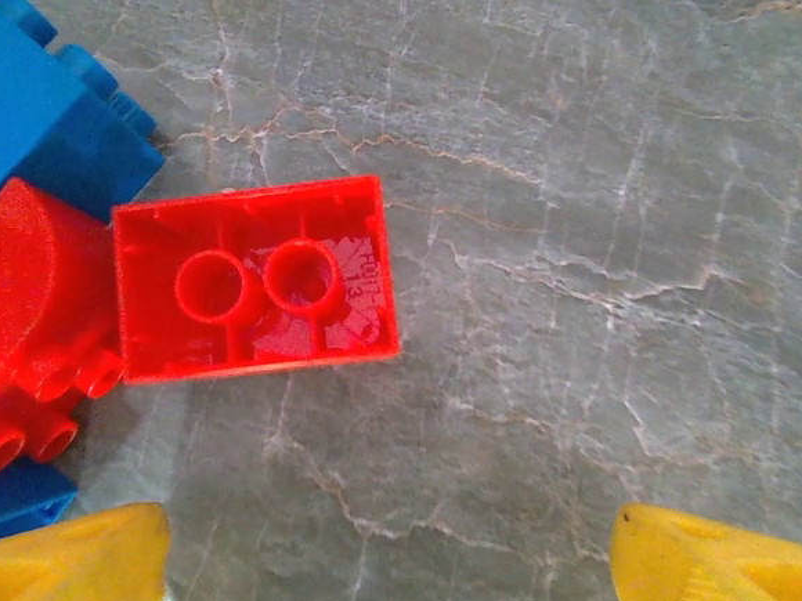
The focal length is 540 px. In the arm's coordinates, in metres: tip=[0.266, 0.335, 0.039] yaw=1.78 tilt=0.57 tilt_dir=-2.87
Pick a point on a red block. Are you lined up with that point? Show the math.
Red block: pixel (262, 279)
Spot straight below the gripper: (394, 507)
Gap right in the picture ≈ -0.024 m
Gap up in the picture ≈ 0.045 m
Picture right, in the arm's axes = (cos(yaw), sin(yaw)) = (cos(1.78), sin(1.78)) = (-0.208, 0.978)
Picture up, in the arm's axes = (-sin(yaw), cos(yaw)) = (-0.978, -0.208)
Move = gap right × picture right + gap up × picture up = -0.024 × (-0.208, 0.978) + 0.045 × (-0.978, -0.208) = (-0.039, -0.033) m
Target = tip + move = (0.266, 0.335) + (-0.039, -0.033) = (0.227, 0.302) m
Length of the move = √((-0.039)² + (-0.033)²) = 0.051 m
Lined up (within 0.02 m)? 0.051 ≥ 0.02, so no
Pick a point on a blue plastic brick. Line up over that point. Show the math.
Blue plastic brick: pixel (28, 496)
Spot straight below the gripper: (394, 507)
Gap right in the picture ≈ -0.067 m
Gap up in the picture ≈ 0.005 m
Picture right, in the arm's axes = (cos(yaw), sin(yaw)) = (cos(1.78), sin(1.78)) = (-0.208, 0.978)
Picture up, in the arm's axes = (-sin(yaw), cos(yaw)) = (-0.978, -0.208)
Move = gap right × picture right + gap up × picture up = -0.067 × (-0.208, 0.978) + 0.005 × (-0.978, -0.208) = (0.009, -0.067) m
Target = tip + move = (0.266, 0.335) + (0.009, -0.067) = (0.275, 0.268) m
Length of the move = √(0.009² + (-0.067)²) = 0.068 m
Lined up to begin with (within 0.02 m)? 0.068 ≥ 0.02, so no
